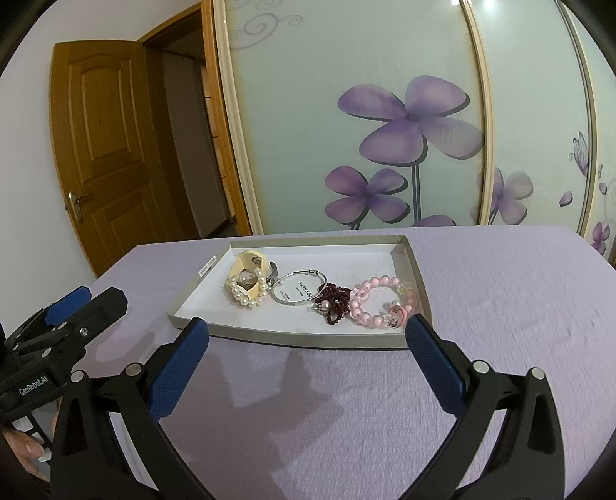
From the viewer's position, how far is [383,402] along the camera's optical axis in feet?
0.511

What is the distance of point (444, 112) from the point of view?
1.777ft

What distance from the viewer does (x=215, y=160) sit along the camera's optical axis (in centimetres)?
241.2

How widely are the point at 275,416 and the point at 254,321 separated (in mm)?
120

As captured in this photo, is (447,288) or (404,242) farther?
(404,242)

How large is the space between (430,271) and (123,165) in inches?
64.20

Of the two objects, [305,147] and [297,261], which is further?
[305,147]

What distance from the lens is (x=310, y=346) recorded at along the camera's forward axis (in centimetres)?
21.6

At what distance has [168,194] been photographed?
5.093 ft

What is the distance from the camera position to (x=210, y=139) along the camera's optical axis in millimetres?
2273

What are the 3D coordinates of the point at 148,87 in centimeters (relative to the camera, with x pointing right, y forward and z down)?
(-117.5, 114.5, -120.5)

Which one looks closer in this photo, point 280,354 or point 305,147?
point 280,354

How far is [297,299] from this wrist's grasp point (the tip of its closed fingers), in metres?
0.161

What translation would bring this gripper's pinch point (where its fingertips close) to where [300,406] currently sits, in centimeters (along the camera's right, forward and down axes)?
(-0.6, 3.6, 9.4)

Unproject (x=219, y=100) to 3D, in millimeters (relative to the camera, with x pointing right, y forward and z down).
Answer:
(-276, 607, -472)

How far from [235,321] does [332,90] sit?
2.138 ft

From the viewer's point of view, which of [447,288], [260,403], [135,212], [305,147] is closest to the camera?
[260,403]

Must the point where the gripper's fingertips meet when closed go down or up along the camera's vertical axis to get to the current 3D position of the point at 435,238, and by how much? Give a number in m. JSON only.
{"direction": "up", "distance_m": 0.055}

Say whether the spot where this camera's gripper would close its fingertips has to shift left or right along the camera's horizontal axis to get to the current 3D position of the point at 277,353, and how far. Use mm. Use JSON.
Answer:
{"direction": "left", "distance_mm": 30}

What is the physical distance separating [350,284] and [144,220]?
1.530 metres

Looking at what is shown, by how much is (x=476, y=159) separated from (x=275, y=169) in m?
0.667

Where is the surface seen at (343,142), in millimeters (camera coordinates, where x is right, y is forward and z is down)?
(108, 654, -320)

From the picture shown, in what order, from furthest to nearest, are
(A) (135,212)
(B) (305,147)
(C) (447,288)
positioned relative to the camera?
1. (A) (135,212)
2. (B) (305,147)
3. (C) (447,288)

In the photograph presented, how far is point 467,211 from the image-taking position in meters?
0.681

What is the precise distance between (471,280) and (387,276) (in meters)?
0.122

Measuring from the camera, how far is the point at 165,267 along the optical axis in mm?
413

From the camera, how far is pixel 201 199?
84.01 inches
